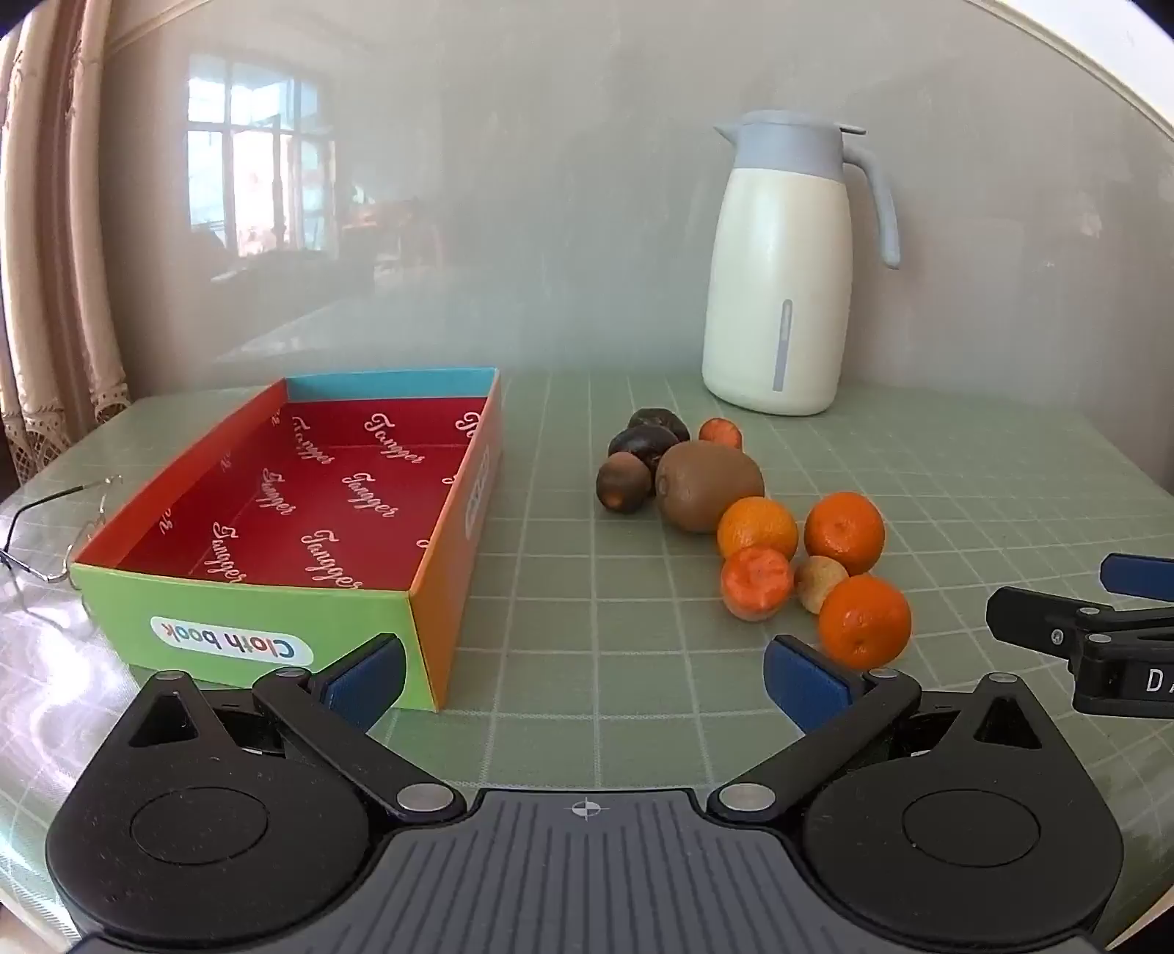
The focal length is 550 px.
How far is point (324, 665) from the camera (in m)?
0.167
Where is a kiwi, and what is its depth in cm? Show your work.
Position in the image: (703, 478)
Edges: (661, 512), (743, 452)
Size in the image = √((743 − 661)² + (512 − 452)²) = 102 px
True size ≈ 5.4 cm
Depth = focal length × true size ÷ size in the image = 550 × 5.4 ÷ 102 = 29.1 cm
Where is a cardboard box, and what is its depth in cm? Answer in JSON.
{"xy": [323, 518], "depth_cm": 28.8}
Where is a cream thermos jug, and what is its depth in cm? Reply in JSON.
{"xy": [780, 273], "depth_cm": 38.4}
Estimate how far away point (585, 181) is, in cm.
46.5
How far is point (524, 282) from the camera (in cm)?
51.7
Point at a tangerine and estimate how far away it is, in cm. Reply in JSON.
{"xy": [845, 528], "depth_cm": 23.8}
